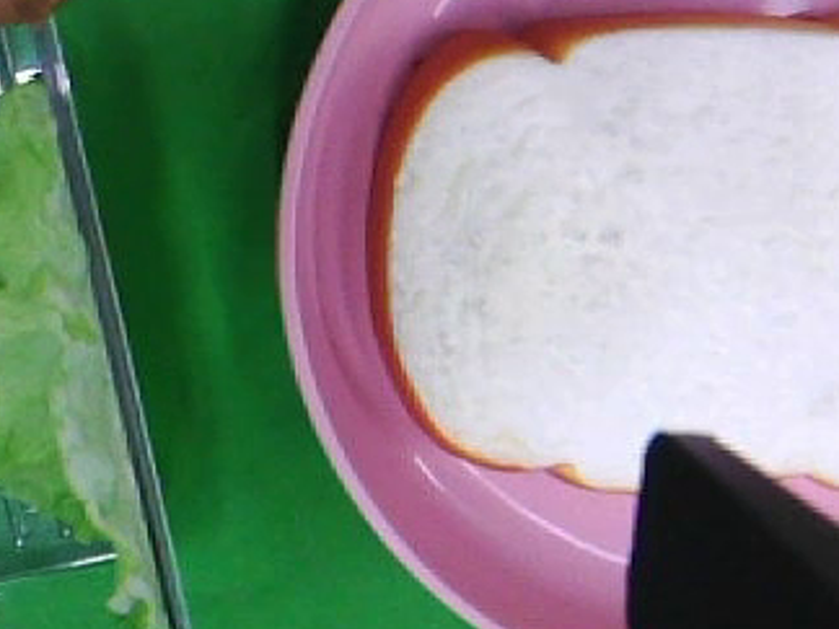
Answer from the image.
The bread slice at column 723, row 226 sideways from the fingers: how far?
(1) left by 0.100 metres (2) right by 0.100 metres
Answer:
2
